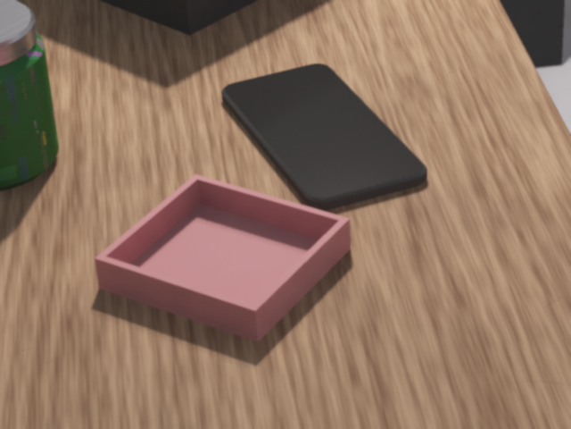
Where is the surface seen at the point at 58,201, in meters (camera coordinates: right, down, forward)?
(-0.136, -0.008, 0.992)

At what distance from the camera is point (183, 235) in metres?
0.949

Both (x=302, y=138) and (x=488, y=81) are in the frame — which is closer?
(x=302, y=138)

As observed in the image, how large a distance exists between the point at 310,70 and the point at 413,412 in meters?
0.347

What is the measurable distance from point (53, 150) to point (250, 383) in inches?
9.92

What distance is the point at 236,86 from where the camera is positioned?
1.084 metres

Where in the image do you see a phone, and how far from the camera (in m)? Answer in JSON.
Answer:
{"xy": [323, 137], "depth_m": 1.024}

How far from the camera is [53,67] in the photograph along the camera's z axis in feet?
3.732

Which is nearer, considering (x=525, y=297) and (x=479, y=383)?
(x=479, y=383)

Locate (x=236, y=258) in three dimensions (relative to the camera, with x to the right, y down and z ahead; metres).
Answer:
(-0.027, 0.025, 0.926)

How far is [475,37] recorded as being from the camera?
1144 millimetres

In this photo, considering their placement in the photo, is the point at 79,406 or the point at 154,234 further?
the point at 154,234

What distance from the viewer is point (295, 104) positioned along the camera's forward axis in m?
1.060

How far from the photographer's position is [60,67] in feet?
3.731

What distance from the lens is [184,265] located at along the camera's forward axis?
3.028 ft

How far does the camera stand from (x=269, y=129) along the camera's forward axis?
1.035 metres

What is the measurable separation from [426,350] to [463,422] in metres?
0.059

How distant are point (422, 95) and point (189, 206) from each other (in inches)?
7.75
